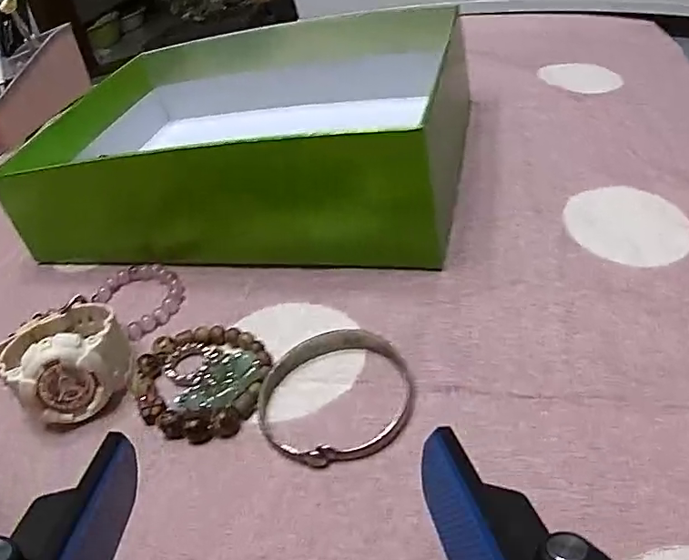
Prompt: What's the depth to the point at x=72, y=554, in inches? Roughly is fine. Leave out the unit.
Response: 3

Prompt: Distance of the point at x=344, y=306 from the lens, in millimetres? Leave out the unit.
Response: 260

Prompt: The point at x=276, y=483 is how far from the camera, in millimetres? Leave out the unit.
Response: 193

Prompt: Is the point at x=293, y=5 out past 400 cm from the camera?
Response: No.

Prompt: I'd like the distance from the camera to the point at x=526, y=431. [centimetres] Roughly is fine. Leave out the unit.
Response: 19

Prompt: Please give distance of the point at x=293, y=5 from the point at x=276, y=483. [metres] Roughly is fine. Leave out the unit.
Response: 2.09

